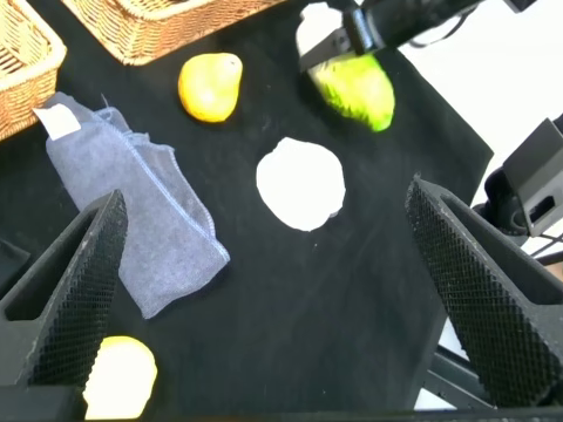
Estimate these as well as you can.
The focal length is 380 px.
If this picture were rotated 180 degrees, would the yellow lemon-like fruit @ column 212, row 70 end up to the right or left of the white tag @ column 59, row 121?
left
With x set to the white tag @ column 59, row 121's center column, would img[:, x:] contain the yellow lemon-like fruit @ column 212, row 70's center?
yes
